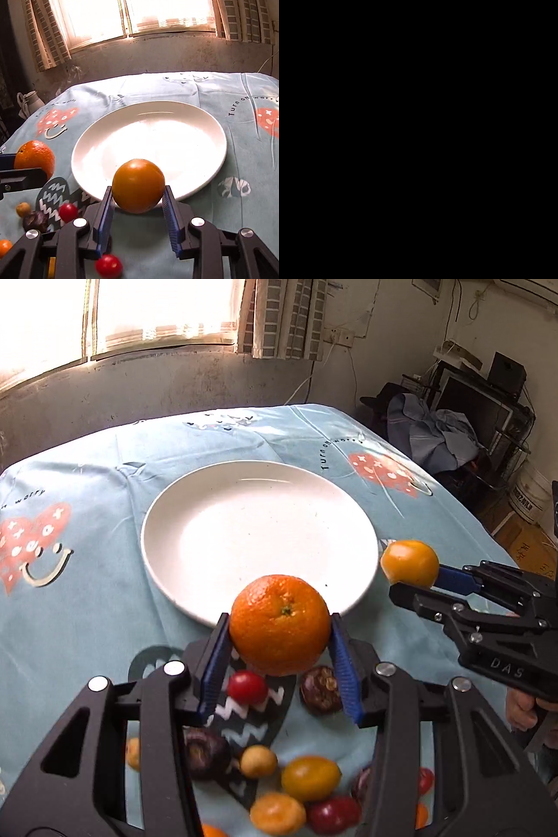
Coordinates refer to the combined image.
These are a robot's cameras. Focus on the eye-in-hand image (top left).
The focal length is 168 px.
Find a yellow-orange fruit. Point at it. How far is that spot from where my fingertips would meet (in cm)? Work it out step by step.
Where the fingertips would meet: at (141, 194), depth ≈ 12.9 cm
Yellow-orange fruit: at (138, 186), depth ≈ 10.0 cm
Forward = object depth - fingertip depth = 10.0 - 12.9 = -2.9 cm
Right of the fingertips ≈ -0.2 cm
Down from the fingertips ≈ -1.4 cm
Straight-line distance = √(forward² + right² + down²) = √((-2.9)² + (-0.2)² + (-1.4)²) = 3.2 cm
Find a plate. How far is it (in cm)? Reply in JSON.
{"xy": [150, 145], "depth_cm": 29.7}
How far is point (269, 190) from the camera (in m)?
0.167
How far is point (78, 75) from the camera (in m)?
1.049
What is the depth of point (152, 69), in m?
1.023
